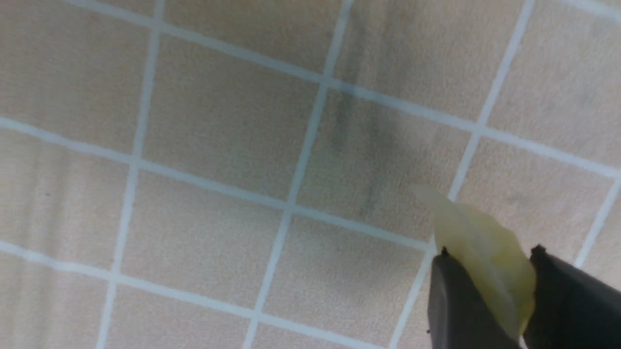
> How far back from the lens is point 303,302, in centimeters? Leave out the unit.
15.4
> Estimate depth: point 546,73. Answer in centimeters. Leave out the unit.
13.3
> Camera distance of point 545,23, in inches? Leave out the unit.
5.1
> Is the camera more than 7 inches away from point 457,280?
no
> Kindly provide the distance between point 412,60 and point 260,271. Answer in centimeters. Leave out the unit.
8.5
